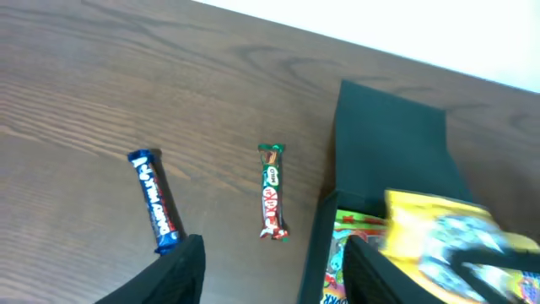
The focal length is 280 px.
**which way to nudge the arm for the blue bar located at 156,201, left or right
A) right B) left**
B

**How far does the camera sit from the blue bar located at 156,201?
A) 101 cm B) 34 cm C) 49 cm D) 71 cm**
B

